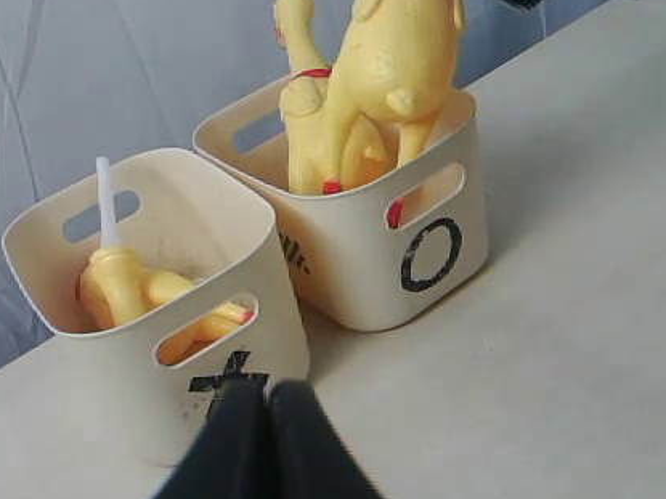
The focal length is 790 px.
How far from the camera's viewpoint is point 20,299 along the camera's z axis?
89.8 cm

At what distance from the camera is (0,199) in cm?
83.1

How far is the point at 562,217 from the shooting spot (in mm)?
728

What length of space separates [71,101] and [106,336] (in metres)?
0.424

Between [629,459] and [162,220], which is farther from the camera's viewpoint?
[162,220]

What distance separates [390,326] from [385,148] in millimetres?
143

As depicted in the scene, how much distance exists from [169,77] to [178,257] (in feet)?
0.797

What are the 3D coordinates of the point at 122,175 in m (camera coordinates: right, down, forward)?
(-0.194, -0.068, 0.716)

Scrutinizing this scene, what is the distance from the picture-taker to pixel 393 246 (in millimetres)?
601

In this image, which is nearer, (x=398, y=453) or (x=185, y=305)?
(x=185, y=305)

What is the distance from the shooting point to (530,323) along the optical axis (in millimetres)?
626

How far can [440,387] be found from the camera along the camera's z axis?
0.593m

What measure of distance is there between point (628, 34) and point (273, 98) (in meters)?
0.485

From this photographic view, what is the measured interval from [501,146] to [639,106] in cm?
14.3

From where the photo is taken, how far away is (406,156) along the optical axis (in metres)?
0.598

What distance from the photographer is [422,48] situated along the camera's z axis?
536 mm

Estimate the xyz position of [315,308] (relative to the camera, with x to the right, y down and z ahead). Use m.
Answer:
(-0.016, 0.052, 0.693)

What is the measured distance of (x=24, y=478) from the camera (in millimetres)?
616

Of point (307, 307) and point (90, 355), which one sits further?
point (307, 307)

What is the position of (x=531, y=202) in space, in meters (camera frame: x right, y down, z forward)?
(0.184, -0.044, 0.758)

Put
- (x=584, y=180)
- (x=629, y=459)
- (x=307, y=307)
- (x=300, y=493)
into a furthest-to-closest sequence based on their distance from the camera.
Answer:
(x=584, y=180) → (x=307, y=307) → (x=629, y=459) → (x=300, y=493)

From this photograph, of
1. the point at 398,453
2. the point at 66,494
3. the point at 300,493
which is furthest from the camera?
the point at 66,494

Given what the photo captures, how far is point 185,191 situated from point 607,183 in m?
0.388
